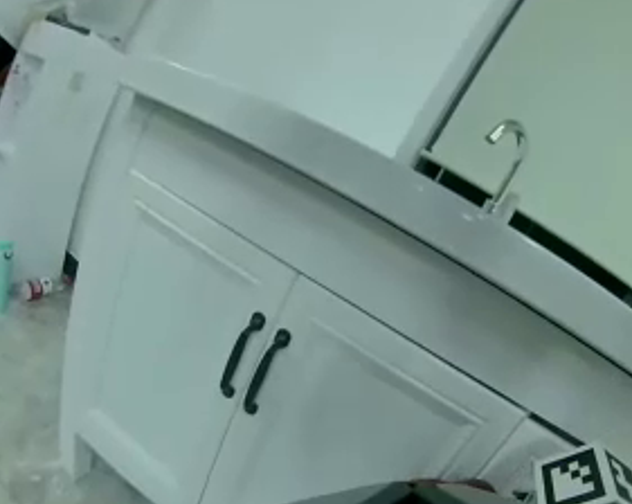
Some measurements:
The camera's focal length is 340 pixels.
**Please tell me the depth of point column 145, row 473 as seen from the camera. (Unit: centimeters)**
~51.0cm

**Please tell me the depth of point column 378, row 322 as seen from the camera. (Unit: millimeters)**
~346mm

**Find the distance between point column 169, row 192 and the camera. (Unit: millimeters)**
~448mm

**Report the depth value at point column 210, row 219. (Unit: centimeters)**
~42.3cm

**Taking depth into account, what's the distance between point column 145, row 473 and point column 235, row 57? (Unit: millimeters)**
~1055mm

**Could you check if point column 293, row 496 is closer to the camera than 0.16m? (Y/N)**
N

